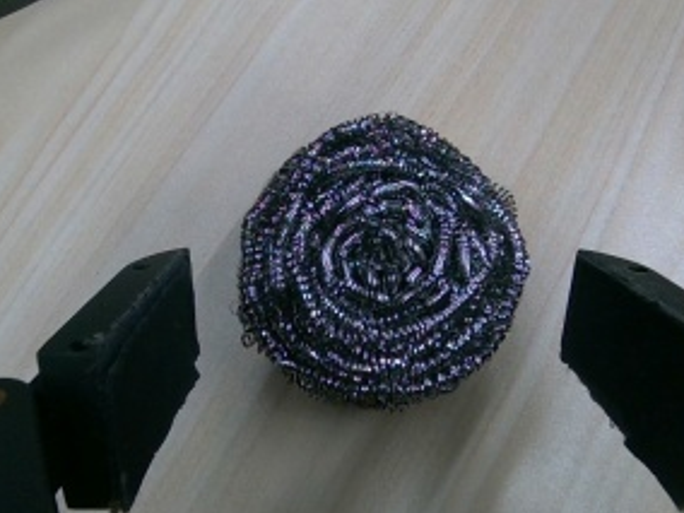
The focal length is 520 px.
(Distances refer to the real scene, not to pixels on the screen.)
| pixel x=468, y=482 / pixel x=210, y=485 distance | 6 cm |
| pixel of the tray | no tray in this image |
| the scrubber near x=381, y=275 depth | 10 cm |
